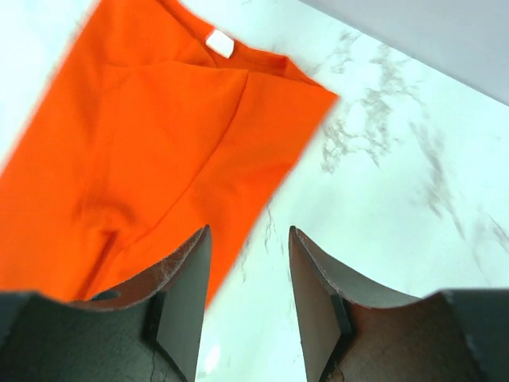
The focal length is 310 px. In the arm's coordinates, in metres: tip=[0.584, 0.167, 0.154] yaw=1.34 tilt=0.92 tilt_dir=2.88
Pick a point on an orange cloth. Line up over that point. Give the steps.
Orange cloth: at (157, 138)
Going straight down, the gripper lands at: (243, 223)
Gap right in the image ≈ -0.076 m
Gap up in the image ≈ 0.075 m
Image right, in the arm's axes = (cos(yaw), sin(yaw)) = (cos(1.34), sin(1.34)) = (0.229, 0.973)
Image up, in the arm's axes = (-sin(yaw), cos(yaw)) = (-0.973, 0.229)
Move = gap right * image right + gap up * image up = -0.076 * (0.229, 0.973) + 0.075 * (-0.973, 0.229) = (-0.090, -0.057) m
New position = tip + move = (0.584, 0.167) + (-0.090, -0.057) = (0.494, 0.110) m
Distance to move = sqrt((-0.090)^2 + (-0.057)^2) = 0.107 m
Lined up already (within 0.02 m)? 0.107 >= 0.02, so no
